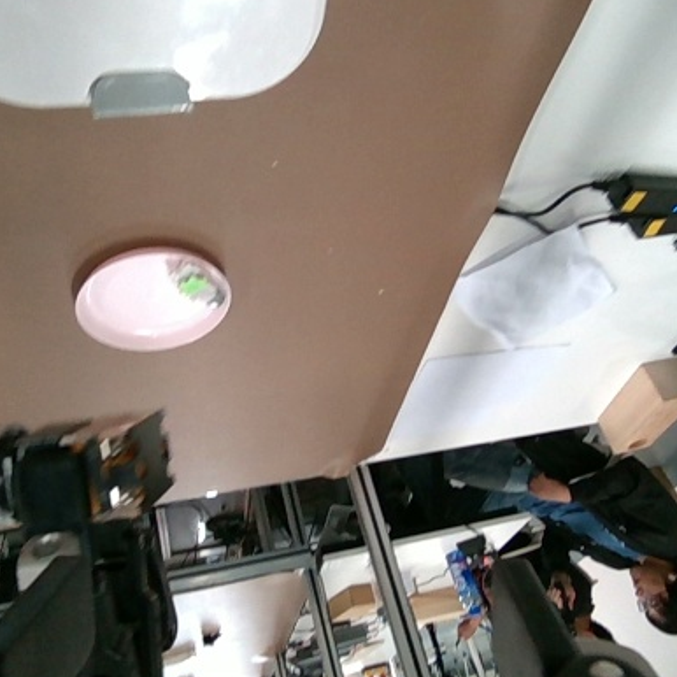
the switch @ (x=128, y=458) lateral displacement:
left 8.3 centimeters
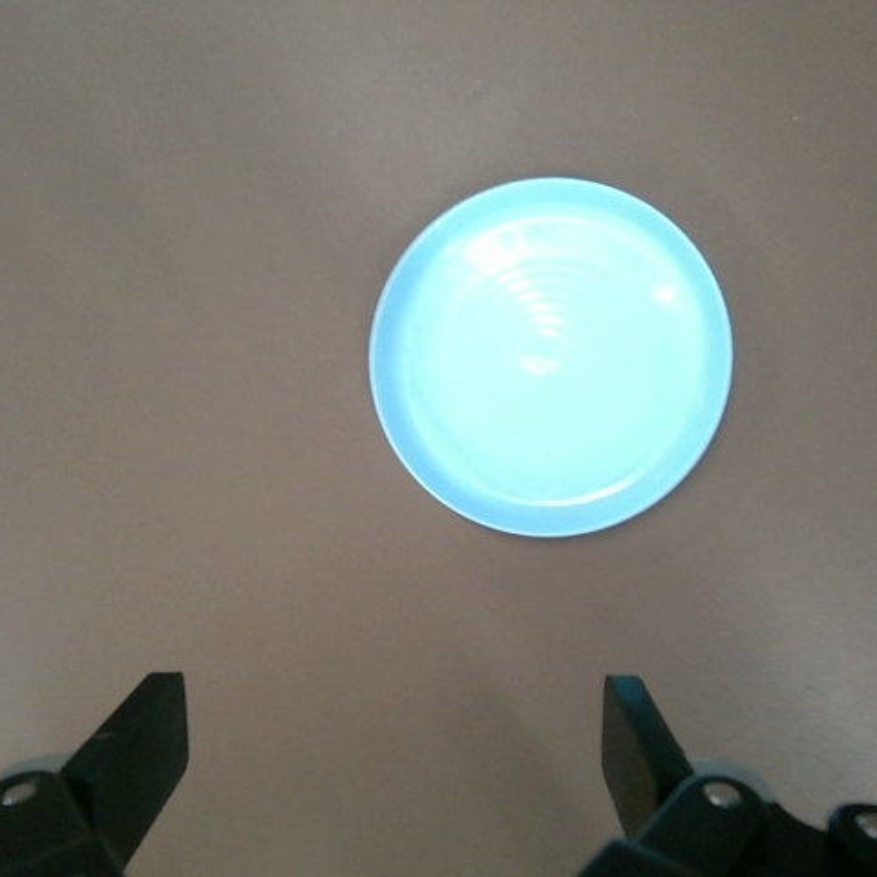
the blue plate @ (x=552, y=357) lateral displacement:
right 7.1 centimeters
